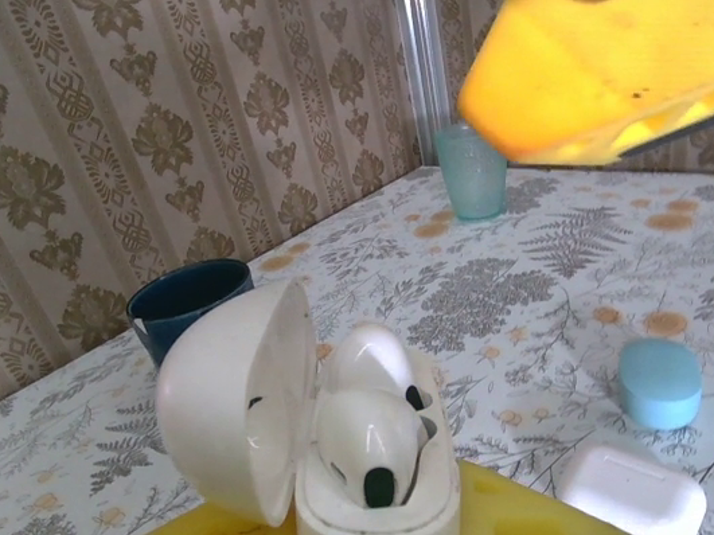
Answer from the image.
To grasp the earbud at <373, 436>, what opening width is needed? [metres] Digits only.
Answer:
0.013
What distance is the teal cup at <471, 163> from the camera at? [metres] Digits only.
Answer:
0.552
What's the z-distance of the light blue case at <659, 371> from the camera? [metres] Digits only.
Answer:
0.290
